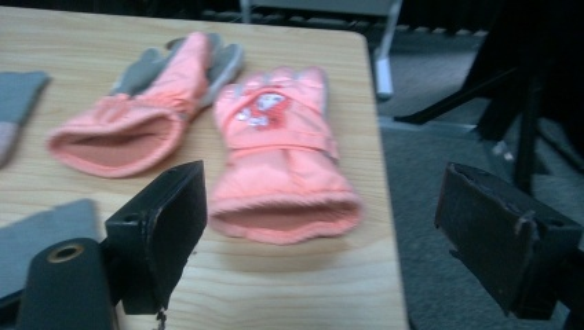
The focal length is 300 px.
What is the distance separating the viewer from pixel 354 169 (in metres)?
0.255

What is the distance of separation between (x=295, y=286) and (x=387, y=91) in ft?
4.317

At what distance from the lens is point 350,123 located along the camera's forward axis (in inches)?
11.77

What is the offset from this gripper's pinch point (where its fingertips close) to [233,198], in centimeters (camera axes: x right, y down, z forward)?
(-4.2, 1.3, 5.9)

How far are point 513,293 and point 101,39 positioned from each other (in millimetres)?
513

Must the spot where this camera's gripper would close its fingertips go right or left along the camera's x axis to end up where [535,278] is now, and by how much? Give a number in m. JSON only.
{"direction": "right", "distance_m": 0.043}

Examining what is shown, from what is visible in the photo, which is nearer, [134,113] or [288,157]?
[288,157]

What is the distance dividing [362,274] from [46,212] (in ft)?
0.717

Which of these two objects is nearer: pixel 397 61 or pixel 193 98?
pixel 193 98

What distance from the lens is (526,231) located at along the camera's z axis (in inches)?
2.45

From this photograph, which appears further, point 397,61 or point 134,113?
point 397,61

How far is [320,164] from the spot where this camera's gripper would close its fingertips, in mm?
73

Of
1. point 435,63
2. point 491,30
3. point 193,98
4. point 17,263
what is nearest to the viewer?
point 17,263

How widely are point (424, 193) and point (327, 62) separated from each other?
2.490 feet

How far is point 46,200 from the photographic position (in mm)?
222

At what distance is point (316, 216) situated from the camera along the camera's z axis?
19.5 centimetres

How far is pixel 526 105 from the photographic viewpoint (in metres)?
0.988

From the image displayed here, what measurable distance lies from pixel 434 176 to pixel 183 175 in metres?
1.099

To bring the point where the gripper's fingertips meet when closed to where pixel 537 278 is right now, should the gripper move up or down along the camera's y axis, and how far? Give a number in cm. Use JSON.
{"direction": "down", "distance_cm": 1.8}

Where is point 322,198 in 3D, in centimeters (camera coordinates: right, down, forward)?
(1.8, 1.9, 16.8)

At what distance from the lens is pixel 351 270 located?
19.1 cm

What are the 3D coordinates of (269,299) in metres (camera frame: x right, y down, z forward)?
(-0.013, 0.080, 0.178)

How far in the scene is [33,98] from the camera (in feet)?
1.024

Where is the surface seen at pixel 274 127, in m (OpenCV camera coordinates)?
(-0.012, -0.028, 0.222)

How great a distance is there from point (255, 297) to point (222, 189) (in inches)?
2.67

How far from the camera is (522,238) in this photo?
63 millimetres

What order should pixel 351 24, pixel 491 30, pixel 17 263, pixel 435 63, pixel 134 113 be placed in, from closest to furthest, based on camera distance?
pixel 17 263 < pixel 134 113 < pixel 491 30 < pixel 435 63 < pixel 351 24
